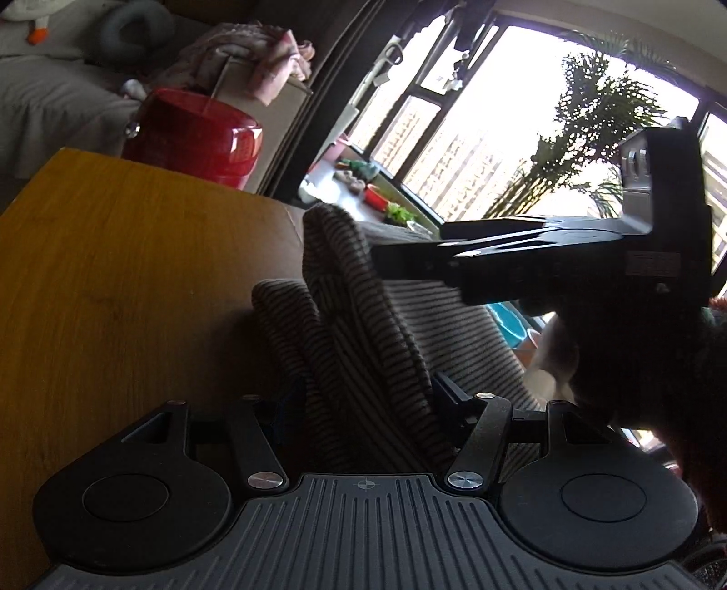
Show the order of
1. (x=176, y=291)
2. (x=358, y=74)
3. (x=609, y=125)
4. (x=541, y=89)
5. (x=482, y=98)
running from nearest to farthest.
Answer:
(x=176, y=291), (x=358, y=74), (x=609, y=125), (x=541, y=89), (x=482, y=98)

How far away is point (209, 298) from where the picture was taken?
0.195 m

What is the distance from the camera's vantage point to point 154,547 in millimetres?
38

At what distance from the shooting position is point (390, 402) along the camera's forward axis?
0.123m

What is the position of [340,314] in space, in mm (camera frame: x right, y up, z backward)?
(-10, -6, -143)

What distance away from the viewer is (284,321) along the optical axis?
16.8 centimetres

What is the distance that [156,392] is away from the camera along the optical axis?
0.420 ft

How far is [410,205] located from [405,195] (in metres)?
0.137

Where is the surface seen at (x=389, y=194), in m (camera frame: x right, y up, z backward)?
(0.223, 0.947, -2.973)

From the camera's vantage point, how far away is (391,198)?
2.945m

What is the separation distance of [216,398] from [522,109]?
2.789m

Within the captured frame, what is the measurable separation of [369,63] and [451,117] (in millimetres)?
1760

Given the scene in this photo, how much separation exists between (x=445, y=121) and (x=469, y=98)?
32.0 centimetres

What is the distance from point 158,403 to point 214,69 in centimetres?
81.5

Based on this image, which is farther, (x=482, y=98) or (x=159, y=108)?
(x=482, y=98)

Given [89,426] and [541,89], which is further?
[541,89]

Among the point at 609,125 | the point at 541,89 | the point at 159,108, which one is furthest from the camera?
the point at 541,89

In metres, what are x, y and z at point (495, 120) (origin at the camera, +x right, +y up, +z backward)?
(1.047, 1.443, -2.311)

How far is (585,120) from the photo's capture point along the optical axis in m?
1.523

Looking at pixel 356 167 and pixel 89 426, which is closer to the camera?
pixel 89 426

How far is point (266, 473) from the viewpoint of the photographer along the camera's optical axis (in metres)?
0.064

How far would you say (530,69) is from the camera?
200.3cm

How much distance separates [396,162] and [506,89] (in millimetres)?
1333
